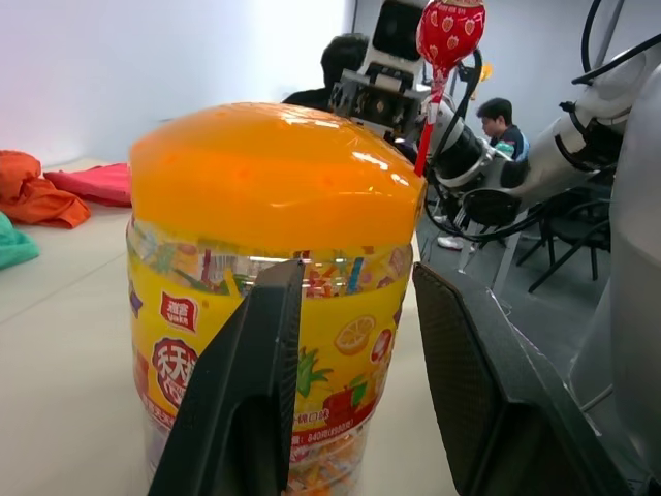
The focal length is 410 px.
[request] From the camera, how far is the surface at 367,279 (inches)?
[reply] about 5.6 inches
[request] I want to know how far the surface at 159,372 is from the camera. Answer in inches.
[reply] about 6.0 inches
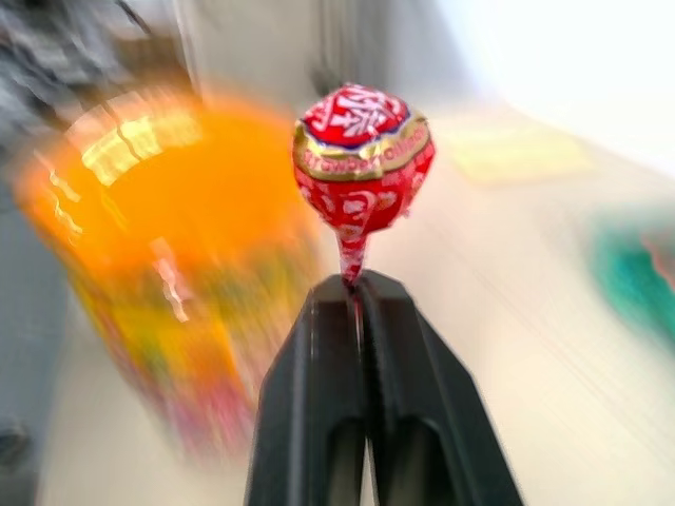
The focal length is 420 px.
[request] From the camera, how far is the surface at 603,325 (inches)?
[reply] about 13.7 inches
[request] I want to know how far the surface at 339,233 is from the camera. Answer in inches.
[reply] about 3.4 inches
